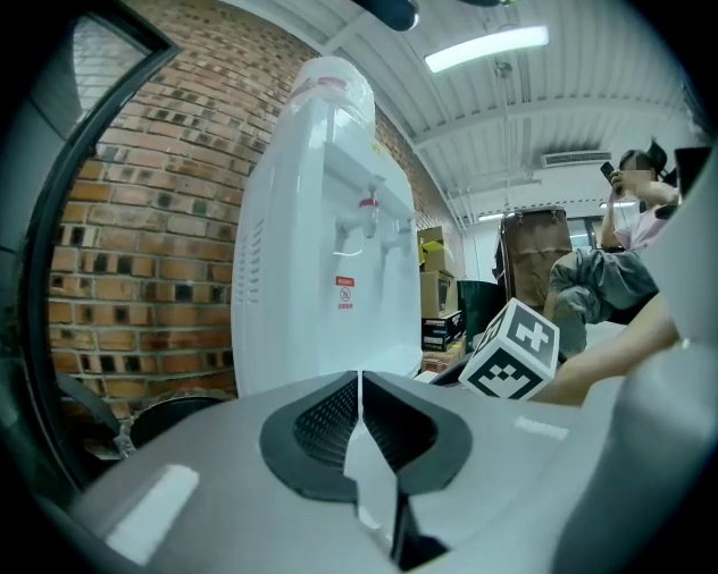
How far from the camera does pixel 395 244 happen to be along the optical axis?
296 mm

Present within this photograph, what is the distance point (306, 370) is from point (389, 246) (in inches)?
9.76

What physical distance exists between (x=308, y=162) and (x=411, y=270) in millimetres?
273

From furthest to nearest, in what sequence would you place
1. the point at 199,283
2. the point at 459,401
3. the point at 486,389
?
the point at 199,283, the point at 486,389, the point at 459,401

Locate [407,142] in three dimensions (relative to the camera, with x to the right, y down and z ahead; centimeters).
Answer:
(60.6, -181.6, 173.1)

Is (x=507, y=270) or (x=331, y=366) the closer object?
(x=331, y=366)

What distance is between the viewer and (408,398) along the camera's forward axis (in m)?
0.071

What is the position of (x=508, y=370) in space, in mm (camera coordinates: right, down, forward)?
(126, 70, 109)

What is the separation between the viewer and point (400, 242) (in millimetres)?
290

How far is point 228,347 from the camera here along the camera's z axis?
1.300 ft

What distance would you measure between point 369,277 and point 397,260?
0.096 metres

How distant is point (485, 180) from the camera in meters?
2.752

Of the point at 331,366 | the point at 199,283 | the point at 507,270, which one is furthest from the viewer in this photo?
the point at 507,270

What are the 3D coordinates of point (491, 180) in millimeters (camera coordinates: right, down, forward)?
(2769, -2230, 2727)

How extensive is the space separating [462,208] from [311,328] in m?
4.774

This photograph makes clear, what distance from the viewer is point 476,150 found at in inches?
83.41

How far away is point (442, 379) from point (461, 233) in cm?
494.9

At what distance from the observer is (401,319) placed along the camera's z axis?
0.329 m

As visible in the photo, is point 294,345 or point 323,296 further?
point 323,296

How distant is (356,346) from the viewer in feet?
0.761

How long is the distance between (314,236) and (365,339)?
0.165 m

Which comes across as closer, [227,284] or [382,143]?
[227,284]

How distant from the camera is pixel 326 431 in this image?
7.1 cm
